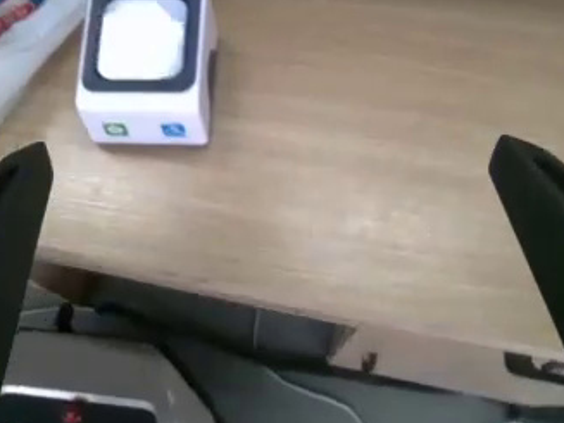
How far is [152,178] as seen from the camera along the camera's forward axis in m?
0.430

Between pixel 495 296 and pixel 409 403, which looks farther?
pixel 409 403

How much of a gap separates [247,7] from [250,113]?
10.6 centimetres

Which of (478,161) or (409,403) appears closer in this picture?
(478,161)

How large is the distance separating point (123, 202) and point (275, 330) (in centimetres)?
70.9

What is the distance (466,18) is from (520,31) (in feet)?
0.146

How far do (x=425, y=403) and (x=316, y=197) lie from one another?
0.788 m

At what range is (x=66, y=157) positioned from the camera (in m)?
0.435

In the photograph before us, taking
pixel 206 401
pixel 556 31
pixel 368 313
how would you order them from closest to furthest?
1. pixel 368 313
2. pixel 556 31
3. pixel 206 401

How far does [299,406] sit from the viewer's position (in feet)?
3.511

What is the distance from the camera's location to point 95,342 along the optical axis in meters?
1.025

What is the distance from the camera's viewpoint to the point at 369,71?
469 mm

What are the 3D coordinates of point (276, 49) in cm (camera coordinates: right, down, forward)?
(-0.5, -13.8, 47.4)

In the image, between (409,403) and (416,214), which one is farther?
(409,403)

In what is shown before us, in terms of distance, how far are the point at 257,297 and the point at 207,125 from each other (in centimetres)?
13.9

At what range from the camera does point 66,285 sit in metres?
1.051

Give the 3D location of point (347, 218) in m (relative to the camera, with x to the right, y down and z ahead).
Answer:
(0.047, 0.005, 0.426)

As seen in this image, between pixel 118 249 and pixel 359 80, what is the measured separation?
23.6 cm

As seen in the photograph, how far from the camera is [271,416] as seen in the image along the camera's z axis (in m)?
1.061

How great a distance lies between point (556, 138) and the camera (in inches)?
17.83

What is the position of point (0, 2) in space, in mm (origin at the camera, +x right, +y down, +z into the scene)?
(-235, -174, 441)

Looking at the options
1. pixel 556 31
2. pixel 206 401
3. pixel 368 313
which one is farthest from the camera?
pixel 206 401

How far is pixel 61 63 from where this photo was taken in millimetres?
465
